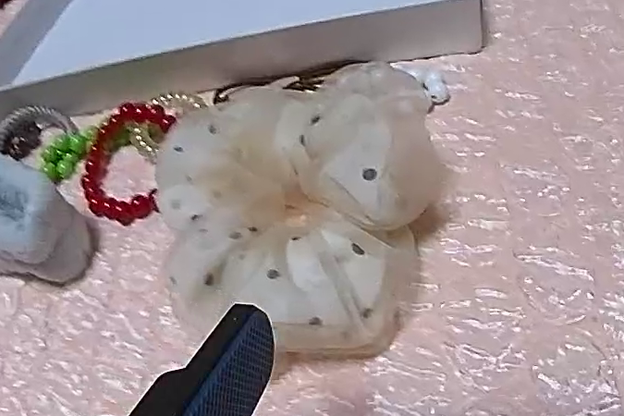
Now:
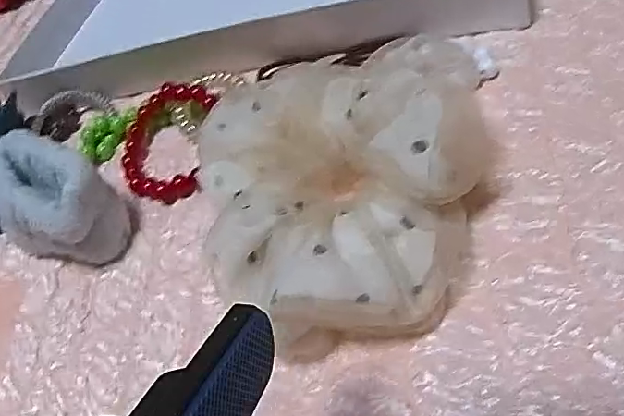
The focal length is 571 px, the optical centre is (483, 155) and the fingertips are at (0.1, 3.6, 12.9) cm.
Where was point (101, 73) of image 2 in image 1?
[61, 90]
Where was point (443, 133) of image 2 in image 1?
[392, 161]
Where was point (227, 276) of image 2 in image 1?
[185, 298]
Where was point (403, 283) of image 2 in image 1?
[353, 306]
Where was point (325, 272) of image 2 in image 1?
[279, 296]
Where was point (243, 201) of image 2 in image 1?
[200, 225]
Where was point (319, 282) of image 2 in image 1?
[273, 306]
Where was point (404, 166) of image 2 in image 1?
[354, 193]
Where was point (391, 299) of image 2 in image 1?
[342, 322]
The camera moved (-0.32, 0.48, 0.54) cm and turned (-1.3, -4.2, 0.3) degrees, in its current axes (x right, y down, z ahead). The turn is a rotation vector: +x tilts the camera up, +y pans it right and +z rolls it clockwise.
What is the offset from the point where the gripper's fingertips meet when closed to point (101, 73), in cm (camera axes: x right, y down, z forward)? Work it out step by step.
Match in image 1: (61, 90)
Lens distortion: too large to triangulate
Estimated depth ≈ 26.4 cm
Right of the camera ≈ -21.3 cm
Down from the camera ≈ -4.6 cm
Offset = (right, down, depth) − fingertips = (-21.3, -4.6, 26.4) − (0.1, 3.6, 12.9) = (-21.4, -8.2, 13.5) cm
Between the fingers? no
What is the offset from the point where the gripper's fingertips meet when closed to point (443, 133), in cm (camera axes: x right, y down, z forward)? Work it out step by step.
Match in image 1: (392, 161)
Lens distortion: small
Corrected for the turn = (392, 161) rotated by (1.3, 4.2, -0.3) degrees = (434, 148)
Shift in y = 148 − 133 = 15 px
Pixels from centre = 148 − 155 = -7 px
Depth = (focal length × move down − pixels from centre × move ahead) / shift = (571 × 0.48 − (-7) × 0.54) / 15 = (274.08 − (-3.78)) / 15 = 277.86 / 15 = 18.5 cm
Right of the camera = (x − centre x) × depth / focal length = (443 − 483) × 18.5 / 571 = -1.3 cm
Down from the camera = (y − centre y) × depth / focal length = (133 − 155) × 18.5 / 571 = -0.7 cm
Offset = (right, down, depth) − fingertips = (-1.3, -0.7, 18.5) − (0.1, 3.6, 12.9) = (-1.4, -4.3, 5.6) cm
Between the fingers? no
